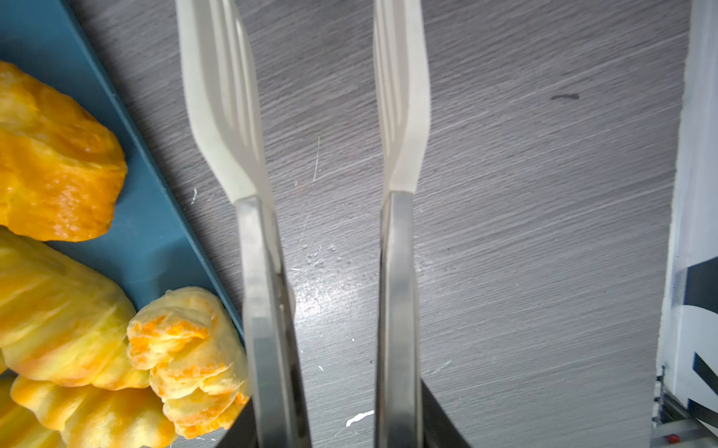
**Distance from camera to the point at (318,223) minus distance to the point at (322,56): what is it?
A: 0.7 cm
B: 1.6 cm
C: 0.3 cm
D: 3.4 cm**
D: 3.4 cm

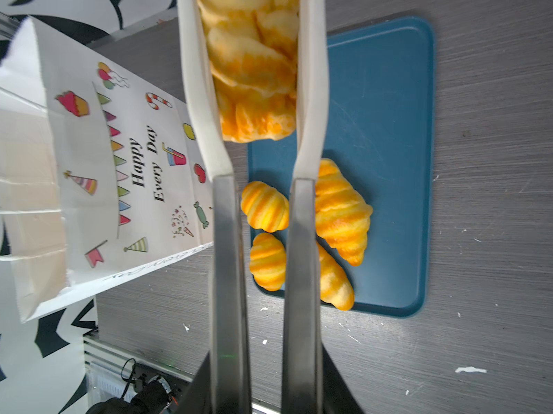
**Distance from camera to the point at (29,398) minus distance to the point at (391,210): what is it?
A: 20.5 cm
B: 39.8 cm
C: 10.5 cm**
A: 20.5 cm

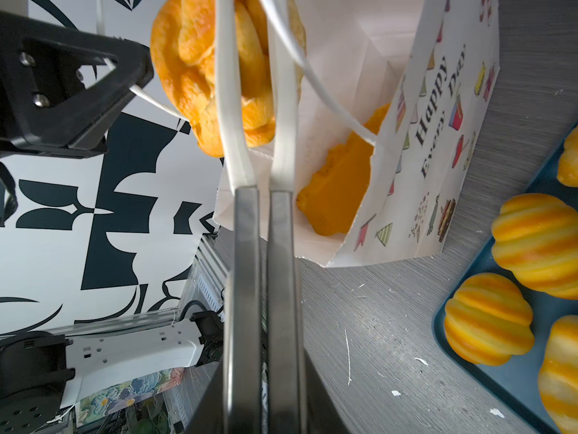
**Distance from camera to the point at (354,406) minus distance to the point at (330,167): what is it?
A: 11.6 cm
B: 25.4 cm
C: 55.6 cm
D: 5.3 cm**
A: 11.6 cm

